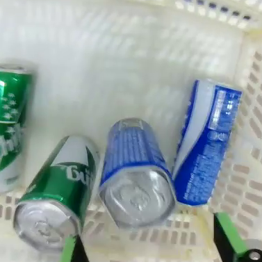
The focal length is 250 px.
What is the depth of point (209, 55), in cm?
25.3
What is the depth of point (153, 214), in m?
0.158
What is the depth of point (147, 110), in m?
0.273
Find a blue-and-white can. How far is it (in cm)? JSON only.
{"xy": [207, 141], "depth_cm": 24.2}
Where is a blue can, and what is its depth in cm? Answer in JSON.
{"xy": [134, 172], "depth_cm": 15.4}
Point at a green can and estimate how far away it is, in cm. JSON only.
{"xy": [2, 128], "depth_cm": 22.0}
